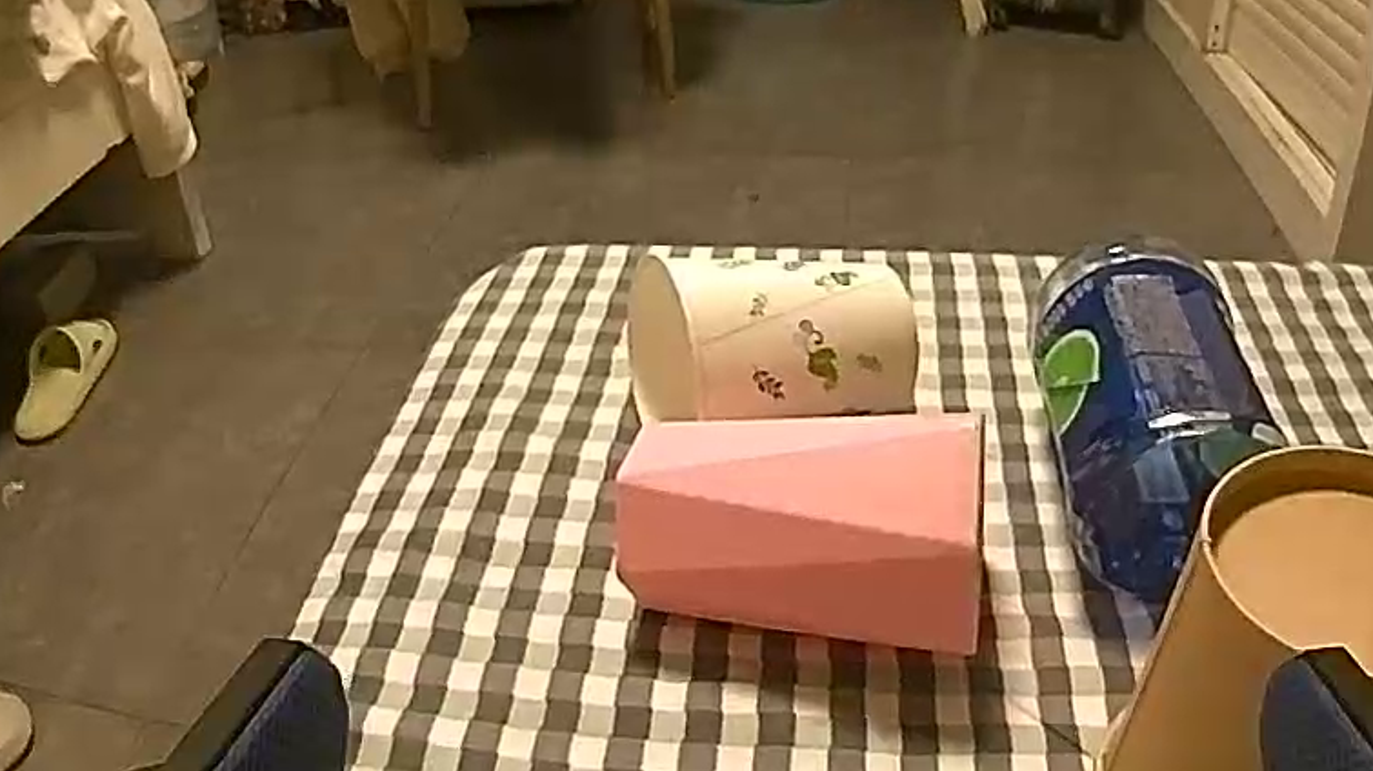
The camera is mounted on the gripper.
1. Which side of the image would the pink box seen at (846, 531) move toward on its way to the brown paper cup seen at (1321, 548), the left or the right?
right
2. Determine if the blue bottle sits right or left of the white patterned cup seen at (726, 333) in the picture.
right
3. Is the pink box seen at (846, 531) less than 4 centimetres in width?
no
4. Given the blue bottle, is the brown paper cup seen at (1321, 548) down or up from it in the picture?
down
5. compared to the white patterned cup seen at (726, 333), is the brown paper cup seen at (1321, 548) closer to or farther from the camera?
closer
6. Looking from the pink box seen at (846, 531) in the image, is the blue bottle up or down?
up
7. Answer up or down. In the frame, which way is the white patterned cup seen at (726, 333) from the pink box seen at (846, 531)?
up
